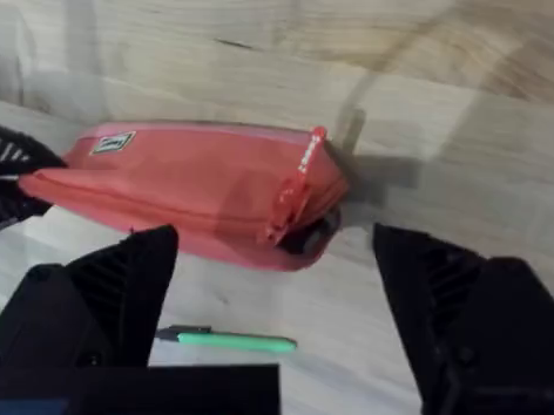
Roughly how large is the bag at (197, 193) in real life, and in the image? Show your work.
Actual span: about 21.8 cm
Edge pixels: (20, 186), (339, 200)
Span in the image = sqrt((339 - 20)^2 + (200 - 186)^2) = 319 px
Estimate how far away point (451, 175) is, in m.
0.279
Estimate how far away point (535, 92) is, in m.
0.249
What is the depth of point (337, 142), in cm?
30.0
